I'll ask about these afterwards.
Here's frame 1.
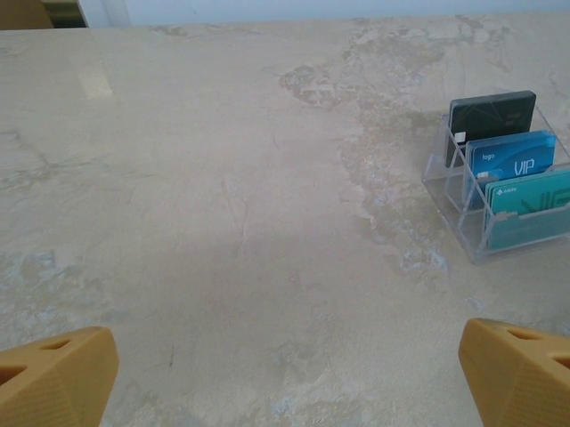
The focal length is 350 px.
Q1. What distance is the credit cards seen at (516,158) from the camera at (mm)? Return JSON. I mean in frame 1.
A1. {"result_mm": 299}

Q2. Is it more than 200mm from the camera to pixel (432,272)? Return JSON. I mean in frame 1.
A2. {"result": true}

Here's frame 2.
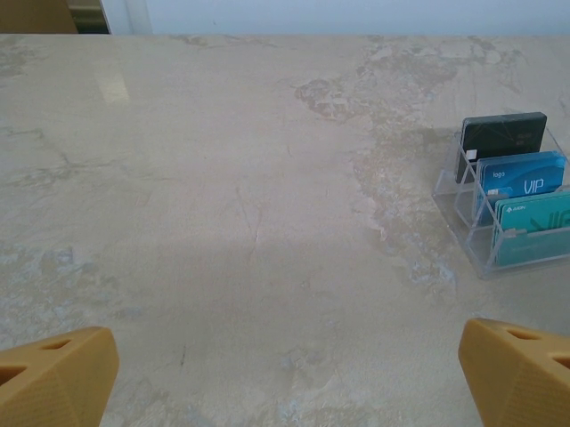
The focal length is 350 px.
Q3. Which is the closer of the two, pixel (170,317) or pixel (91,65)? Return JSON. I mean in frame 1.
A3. {"result": "pixel (170,317)"}

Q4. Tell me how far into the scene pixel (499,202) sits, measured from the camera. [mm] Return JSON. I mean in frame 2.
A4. {"result_mm": 289}

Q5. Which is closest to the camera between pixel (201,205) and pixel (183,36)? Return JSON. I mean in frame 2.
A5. {"result": "pixel (201,205)"}

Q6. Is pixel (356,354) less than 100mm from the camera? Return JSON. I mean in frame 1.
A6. {"result": false}

